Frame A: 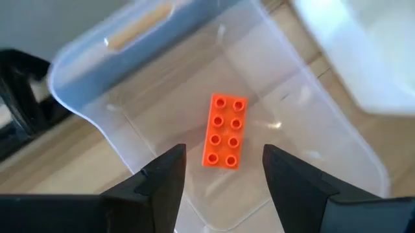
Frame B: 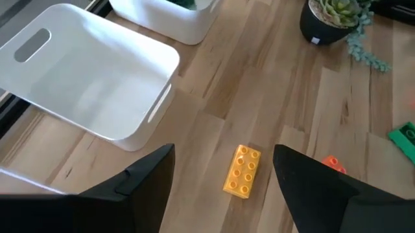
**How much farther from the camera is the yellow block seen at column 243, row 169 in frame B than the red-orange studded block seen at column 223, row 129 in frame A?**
3.6 inches

